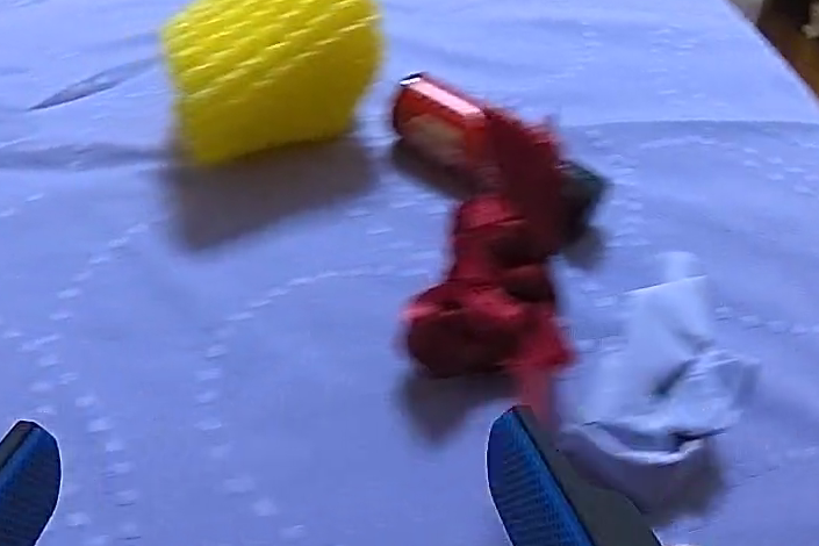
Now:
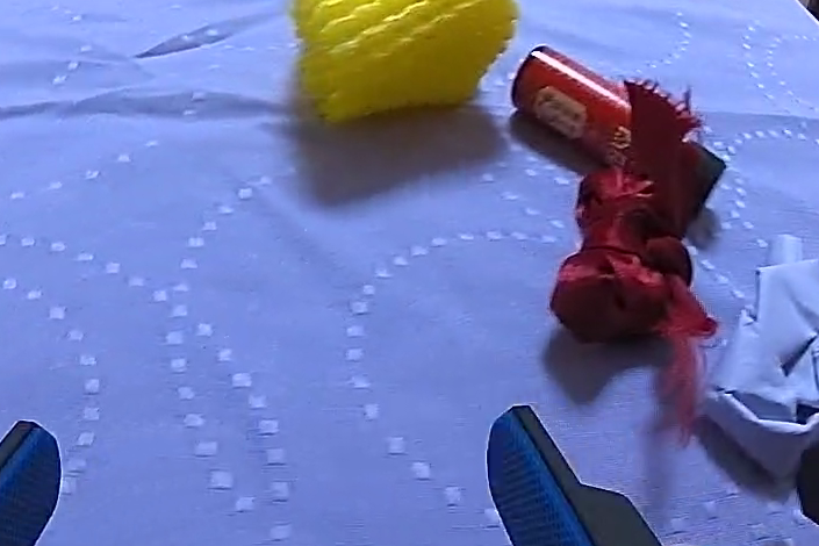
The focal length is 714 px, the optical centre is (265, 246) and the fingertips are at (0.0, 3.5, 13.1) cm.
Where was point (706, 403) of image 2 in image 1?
[564, 437]
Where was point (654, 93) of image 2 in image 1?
[510, 120]
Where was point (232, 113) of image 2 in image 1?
[114, 161]
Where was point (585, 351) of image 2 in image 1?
[442, 386]
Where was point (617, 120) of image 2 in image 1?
[486, 146]
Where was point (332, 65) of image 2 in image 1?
[191, 113]
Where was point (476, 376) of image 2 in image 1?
[329, 414]
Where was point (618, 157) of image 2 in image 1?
[492, 183]
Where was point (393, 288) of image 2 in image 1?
[253, 330]
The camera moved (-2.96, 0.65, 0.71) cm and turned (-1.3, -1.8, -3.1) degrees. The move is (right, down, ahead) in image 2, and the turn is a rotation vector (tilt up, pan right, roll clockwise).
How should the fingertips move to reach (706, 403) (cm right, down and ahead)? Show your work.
In image 1: (564, 437)
Lens distortion: too large to triangulate
Depth by eye: about 13.3 cm
Right of the camera: about 9.7 cm
Down from the camera: about 3.5 cm
From the fingertips = (right, down, depth) - fingertips = (9.7, 3.5, 13.3) - (0.0, 3.5, 13.1) = (9.7, 0.0, 0.2) cm
Would the fingertips close on that exact spot? no
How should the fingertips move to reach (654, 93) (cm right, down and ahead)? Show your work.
In image 1: (510, 120)
Lens distortion: too large to triangulate
Depth by eye: about 15.3 cm
Right of the camera: about 9.5 cm
Down from the camera: about -3.7 cm
From the fingertips = (right, down, depth) - fingertips = (9.5, -3.7, 15.3) - (0.0, 3.5, 13.1) = (9.5, -7.2, 2.2) cm
Would the fingertips close on that exact spot? no
